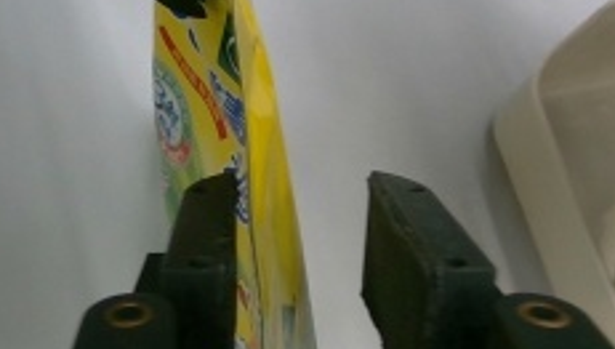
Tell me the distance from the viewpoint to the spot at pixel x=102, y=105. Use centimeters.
27.0
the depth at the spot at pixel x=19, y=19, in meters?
0.273
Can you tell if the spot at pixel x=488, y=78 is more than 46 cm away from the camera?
No.
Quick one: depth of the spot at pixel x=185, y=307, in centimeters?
7.4
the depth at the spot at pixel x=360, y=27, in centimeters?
31.8
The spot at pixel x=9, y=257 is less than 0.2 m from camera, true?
No.
